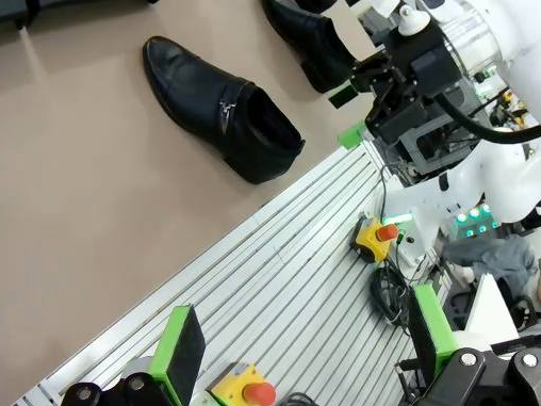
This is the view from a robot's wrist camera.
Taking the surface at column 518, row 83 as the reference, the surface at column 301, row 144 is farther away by 14.8 cm.
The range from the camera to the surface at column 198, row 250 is 49.1 cm.
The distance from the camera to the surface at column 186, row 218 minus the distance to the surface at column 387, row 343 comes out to -38.7 cm.
